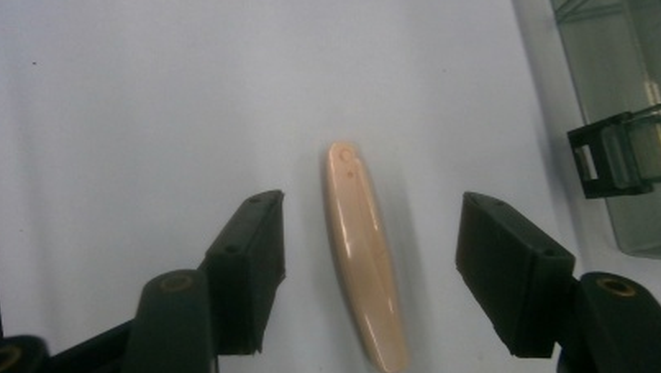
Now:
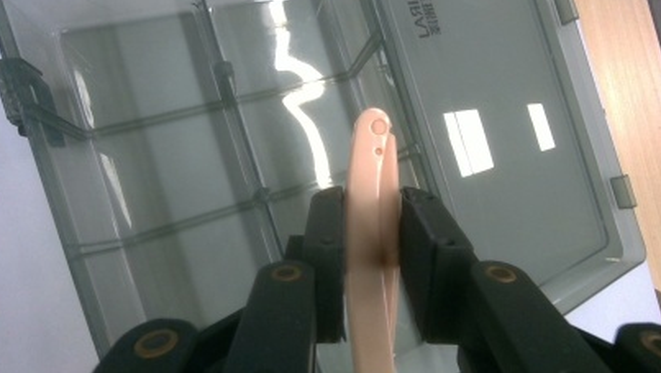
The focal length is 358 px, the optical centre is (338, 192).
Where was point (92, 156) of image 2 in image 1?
out of view
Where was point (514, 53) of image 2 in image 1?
out of view
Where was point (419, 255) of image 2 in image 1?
on the gripper
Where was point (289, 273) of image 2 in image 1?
on the gripper
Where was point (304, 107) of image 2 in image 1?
out of view
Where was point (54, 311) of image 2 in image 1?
[494, 80]
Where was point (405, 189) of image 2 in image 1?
on the gripper
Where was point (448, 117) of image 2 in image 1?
out of view
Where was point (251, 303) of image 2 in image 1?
on the gripper
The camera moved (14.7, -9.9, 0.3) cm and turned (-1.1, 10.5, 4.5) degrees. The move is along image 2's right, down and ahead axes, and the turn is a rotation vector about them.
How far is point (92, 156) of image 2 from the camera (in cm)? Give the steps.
In image 1: out of view, so can't triangulate
Depth by eye ≈ 15.1 cm
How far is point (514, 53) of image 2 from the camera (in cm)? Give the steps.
In image 1: out of view, so can't triangulate
Depth by eye ≈ 20.3 cm
